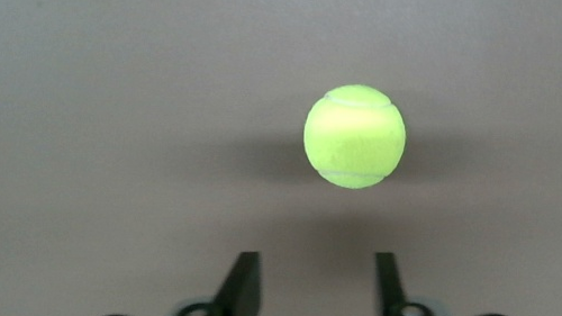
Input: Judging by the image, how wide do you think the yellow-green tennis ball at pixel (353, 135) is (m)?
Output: 0.064
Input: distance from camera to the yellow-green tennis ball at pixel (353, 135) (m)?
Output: 0.262
